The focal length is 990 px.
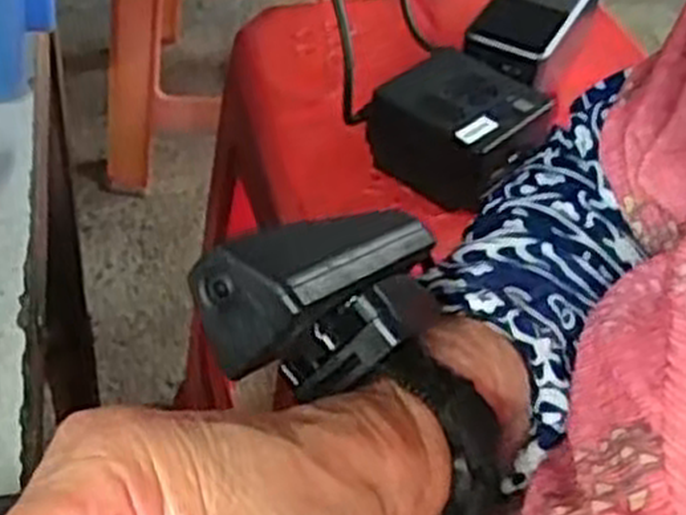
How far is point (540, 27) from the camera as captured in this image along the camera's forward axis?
0.618 meters

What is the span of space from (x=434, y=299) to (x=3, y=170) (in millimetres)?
159

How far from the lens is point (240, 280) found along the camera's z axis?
0.781 feet

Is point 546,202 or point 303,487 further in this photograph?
point 546,202

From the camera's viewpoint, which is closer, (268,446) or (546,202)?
(268,446)

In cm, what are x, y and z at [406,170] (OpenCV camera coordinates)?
(3.7, -5.0, 57.6)

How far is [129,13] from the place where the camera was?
1.191 metres

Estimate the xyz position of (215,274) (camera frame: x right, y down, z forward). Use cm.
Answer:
(-3.1, 0.4, 24.3)

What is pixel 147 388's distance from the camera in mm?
1087

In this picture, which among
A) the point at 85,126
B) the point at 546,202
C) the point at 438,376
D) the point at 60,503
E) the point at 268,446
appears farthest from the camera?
the point at 85,126

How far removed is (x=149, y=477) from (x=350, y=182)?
38.8cm

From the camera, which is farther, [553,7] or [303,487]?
[553,7]

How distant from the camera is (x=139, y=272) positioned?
1230 millimetres

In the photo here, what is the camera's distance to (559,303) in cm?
30.3

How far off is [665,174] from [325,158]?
1.070ft

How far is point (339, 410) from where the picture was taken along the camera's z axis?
227 mm

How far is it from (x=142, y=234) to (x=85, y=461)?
1.113 m

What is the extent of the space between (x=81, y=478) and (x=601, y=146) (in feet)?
0.748

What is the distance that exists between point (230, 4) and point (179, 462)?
1.656 metres

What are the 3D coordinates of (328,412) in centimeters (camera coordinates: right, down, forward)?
(-0.3, 3.5, 22.4)

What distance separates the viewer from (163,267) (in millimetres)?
1240

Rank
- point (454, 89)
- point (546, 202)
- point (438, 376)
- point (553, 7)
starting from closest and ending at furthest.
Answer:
1. point (438, 376)
2. point (546, 202)
3. point (454, 89)
4. point (553, 7)

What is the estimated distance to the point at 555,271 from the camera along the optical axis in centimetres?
31.3
